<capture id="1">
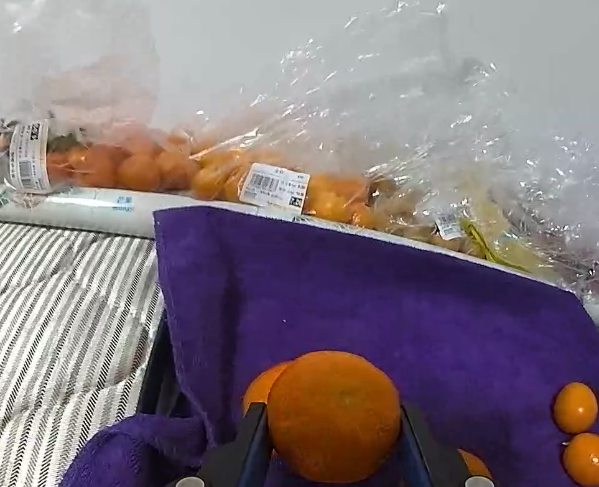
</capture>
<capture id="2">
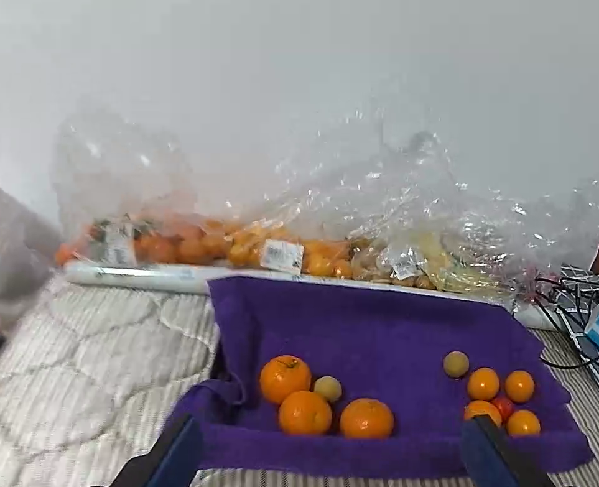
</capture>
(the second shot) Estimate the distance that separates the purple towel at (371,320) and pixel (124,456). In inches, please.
11.6
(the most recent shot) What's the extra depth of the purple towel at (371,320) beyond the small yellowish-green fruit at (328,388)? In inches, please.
4.5
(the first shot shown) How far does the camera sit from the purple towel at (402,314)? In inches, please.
9.9
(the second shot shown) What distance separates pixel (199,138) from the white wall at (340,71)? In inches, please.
8.4
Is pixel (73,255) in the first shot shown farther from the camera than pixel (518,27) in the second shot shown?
no
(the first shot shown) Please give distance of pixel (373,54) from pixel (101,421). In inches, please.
13.6
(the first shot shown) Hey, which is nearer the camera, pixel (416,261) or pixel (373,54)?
pixel (416,261)
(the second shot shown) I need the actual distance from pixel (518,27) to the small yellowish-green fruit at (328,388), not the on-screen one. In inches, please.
22.7
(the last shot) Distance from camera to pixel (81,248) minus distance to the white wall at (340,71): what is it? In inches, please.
-2.5
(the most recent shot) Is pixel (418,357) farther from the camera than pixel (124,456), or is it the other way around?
pixel (418,357)
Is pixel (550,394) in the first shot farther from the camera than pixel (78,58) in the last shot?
no
